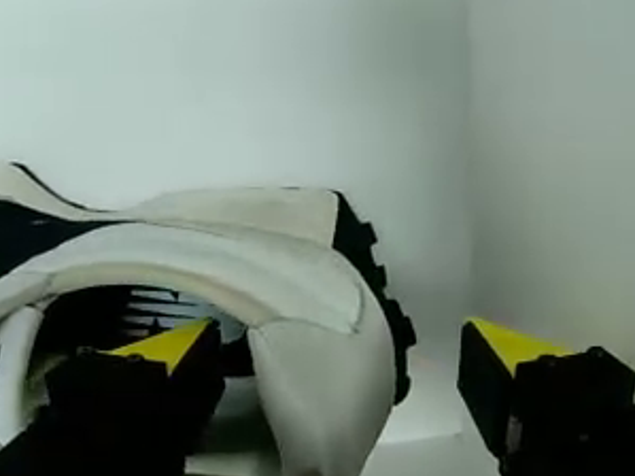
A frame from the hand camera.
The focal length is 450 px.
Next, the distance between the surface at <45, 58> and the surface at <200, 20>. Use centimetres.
8cm.
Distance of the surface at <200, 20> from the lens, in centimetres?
17cm.
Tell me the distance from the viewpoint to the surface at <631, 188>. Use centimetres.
8cm.
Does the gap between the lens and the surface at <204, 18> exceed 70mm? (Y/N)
Y.
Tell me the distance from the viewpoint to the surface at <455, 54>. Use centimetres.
17cm.
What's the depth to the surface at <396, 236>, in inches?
7in.
